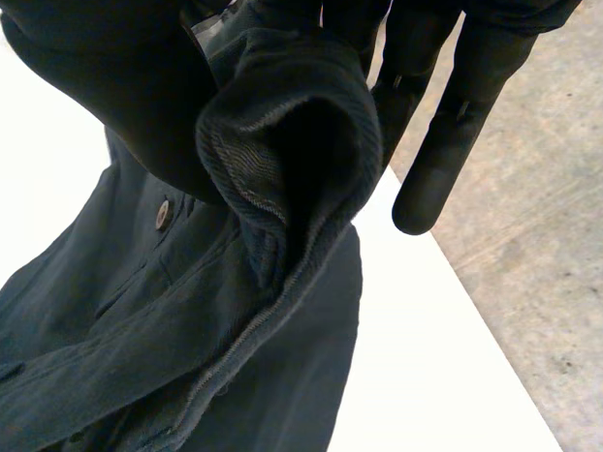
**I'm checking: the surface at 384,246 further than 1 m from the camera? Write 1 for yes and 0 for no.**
0

